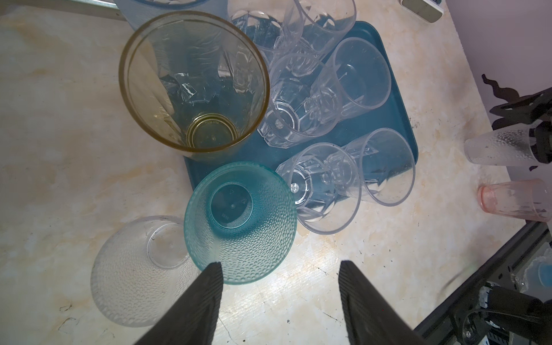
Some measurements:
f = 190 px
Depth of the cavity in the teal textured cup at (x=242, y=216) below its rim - 11.1 cm
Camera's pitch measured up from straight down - 20 degrees
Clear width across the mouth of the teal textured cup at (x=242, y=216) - 7.2 cm
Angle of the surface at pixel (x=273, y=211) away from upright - 1 degree
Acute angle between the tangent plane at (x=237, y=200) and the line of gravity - 88 degrees
